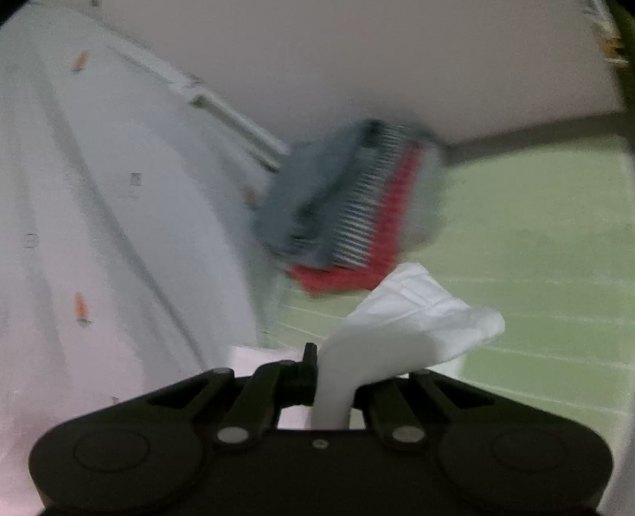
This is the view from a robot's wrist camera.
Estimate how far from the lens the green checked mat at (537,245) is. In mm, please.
approx. 253 mm

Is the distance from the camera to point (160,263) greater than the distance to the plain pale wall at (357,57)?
yes

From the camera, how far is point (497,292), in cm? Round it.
approx. 27 cm

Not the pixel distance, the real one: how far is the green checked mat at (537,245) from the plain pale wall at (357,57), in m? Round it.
approx. 0.38 m

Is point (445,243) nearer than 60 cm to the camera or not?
yes

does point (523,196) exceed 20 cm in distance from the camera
yes

